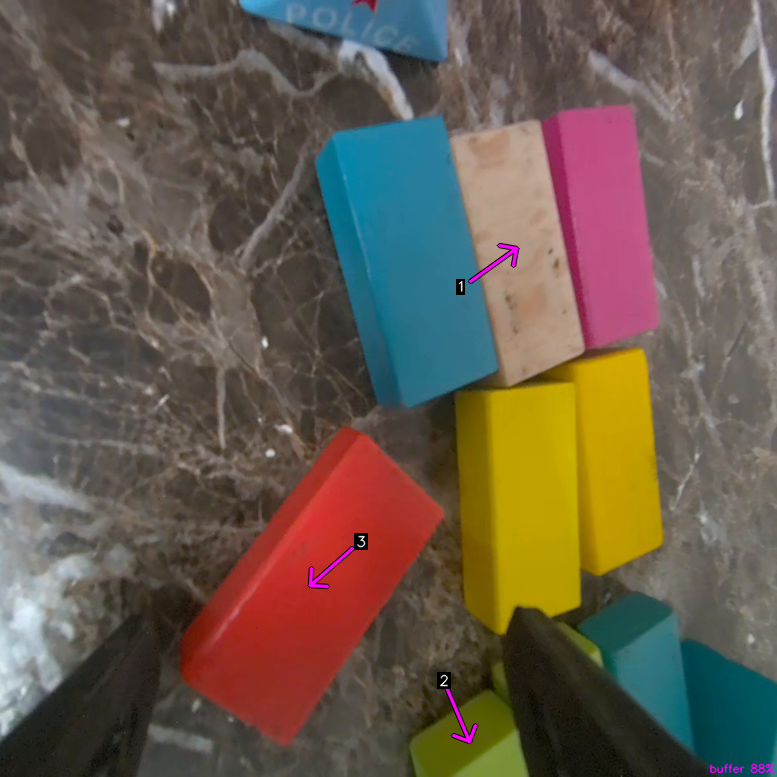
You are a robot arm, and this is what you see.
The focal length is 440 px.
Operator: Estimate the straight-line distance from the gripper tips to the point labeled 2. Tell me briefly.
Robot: Something like 5.8 cm.
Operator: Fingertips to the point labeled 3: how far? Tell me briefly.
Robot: Something like 1.2 cm.
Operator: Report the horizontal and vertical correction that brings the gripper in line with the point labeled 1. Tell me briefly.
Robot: Just 4.6 cm right and 6.7 cm up.
